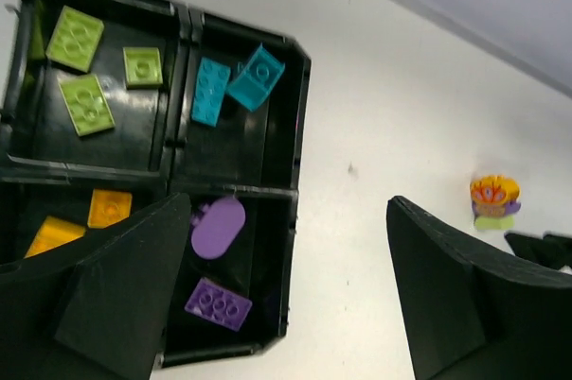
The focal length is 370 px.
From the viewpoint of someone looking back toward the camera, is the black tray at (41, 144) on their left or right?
right

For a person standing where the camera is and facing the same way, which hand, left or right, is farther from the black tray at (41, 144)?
right

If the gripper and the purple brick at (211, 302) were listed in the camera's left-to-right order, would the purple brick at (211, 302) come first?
yes

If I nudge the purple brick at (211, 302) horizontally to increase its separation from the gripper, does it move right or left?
left

